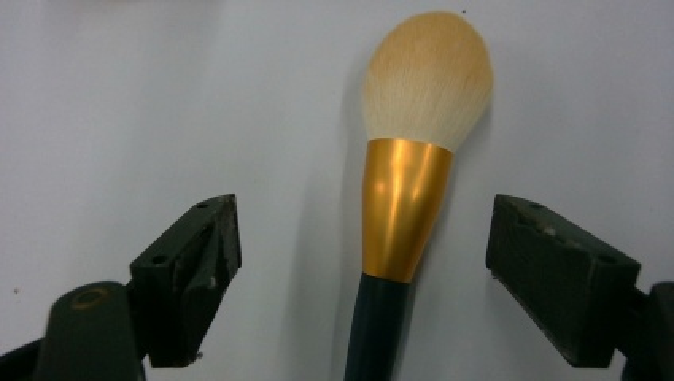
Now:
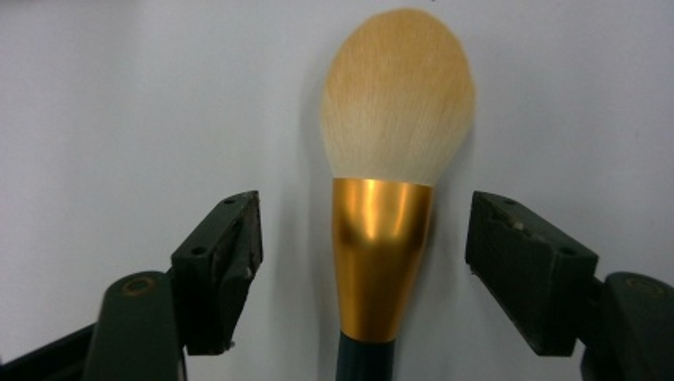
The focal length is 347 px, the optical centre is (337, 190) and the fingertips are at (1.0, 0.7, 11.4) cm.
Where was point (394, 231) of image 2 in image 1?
[416, 185]
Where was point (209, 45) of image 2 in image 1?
[271, 38]
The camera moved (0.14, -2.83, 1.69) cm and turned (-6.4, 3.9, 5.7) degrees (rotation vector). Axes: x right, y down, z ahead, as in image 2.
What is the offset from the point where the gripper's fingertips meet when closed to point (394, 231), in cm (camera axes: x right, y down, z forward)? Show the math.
Match in image 1: (416, 185)
Lens distortion: small
With the camera's turn undone = (416, 185) rotated by (6.4, -3.9, -5.7) degrees = (389, 140)
Parallax in y = 140 - 231 = -91 px
Pixels from centre = 140 - 190 = -50 px
Depth = (focal length × move down - pixels from centre × move ahead) / parallax = (347 × (-2.83) - (-50) × 1.69) / (-91) = (-982.01 - (-84.5)) / (-91) = -897.51 / (-91) = 9.9 cm
Right of the camera = (x - centre x) × depth / focal length = (394 - 337) × 9.9 / 347 = 1.6 cm
Down from the camera = (y - centre y) × depth / focal length = (231 - 190) × 9.9 / 347 = 1.2 cm
From the fingertips = (right, down, depth) - fingertips = (1.6, 1.2, 9.9) - (1.0, 0.7, 11.4) = (0.6, 0.5, -1.5) cm
If I closed now, would that point be between the fingertips? yes
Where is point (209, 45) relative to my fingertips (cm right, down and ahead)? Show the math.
Match in image 1: (271, 38)
Lens distortion: small
With the camera's turn undone = (271, 38) rotated by (6.4, -3.9, -5.7) degrees = (224, -5)
Parallax in y = -5 - 45 = -50 px
Pixels from centre = -5 - 190 = -195 px
Depth = (focal length × move down - pixels from centre × move ahead) / parallax = (347 × (-2.83) - (-195) × 1.69) / (-50) = (-982.01 - (-329.55)) / (-50) = -652.46 / (-50) = 13.0 cm
Right of the camera = (x - centre x) × depth / focal length = (209 - 337) × 13.0 / 347 = -4.8 cm
Down from the camera = (y - centre y) × depth / focal length = (45 - 190) × 13.0 / 347 = -5.4 cm
From the fingertips = (right, down, depth) - fingertips = (-4.8, -5.4, 13.0) - (1.0, 0.7, 11.4) = (-5.8, -6.1, 1.6) cm
If I closed now, would that point be between the fingertips? no
